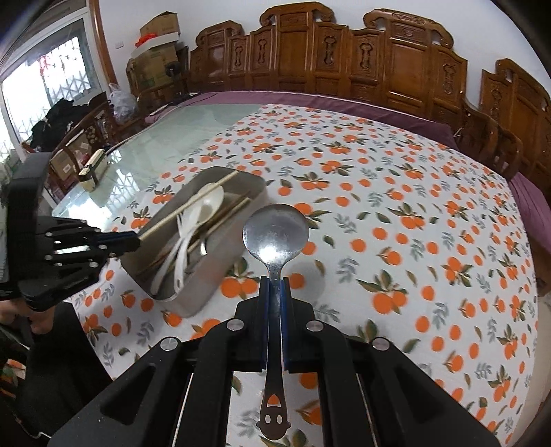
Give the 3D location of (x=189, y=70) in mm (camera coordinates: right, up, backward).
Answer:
(-795, 1511, -1437)

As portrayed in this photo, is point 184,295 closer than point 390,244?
Yes

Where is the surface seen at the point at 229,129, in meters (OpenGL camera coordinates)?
(-0.126, 0.293, -0.544)

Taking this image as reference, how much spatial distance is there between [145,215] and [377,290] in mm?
402

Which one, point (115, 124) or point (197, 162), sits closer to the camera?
point (197, 162)

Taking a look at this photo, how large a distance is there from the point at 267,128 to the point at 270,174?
21.9cm

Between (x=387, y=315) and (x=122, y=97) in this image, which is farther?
(x=122, y=97)

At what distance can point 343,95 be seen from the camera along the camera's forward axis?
100.6 cm

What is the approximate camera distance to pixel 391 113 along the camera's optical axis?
0.83 metres

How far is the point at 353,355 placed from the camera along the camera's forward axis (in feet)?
0.22

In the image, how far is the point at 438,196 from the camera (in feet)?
1.00

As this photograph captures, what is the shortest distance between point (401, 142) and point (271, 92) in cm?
104.7

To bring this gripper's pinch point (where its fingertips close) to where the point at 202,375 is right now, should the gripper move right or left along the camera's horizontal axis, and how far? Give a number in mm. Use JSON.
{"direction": "left", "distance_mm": 24}

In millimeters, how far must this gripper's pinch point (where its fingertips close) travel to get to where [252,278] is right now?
127

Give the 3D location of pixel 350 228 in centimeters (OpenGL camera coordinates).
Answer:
(10.6, 0.5, -28.3)

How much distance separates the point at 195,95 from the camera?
1427 millimetres

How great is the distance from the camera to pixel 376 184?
336mm

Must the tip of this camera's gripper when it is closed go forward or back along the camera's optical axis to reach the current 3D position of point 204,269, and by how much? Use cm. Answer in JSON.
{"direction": "forward", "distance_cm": 8.4}

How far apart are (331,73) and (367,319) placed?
4.279ft

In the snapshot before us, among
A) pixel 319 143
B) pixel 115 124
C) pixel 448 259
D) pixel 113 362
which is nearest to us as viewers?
pixel 113 362

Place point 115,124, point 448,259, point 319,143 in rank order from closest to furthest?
point 448,259 < point 319,143 < point 115,124

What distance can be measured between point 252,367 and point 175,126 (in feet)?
2.75

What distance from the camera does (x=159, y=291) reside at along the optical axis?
24.7cm

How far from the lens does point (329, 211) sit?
1.007ft

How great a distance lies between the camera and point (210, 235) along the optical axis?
29.8cm

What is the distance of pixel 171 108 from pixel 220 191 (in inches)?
58.24

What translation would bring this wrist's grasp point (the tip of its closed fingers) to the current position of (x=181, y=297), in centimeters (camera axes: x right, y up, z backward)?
(-9.5, -3.0, -6.4)
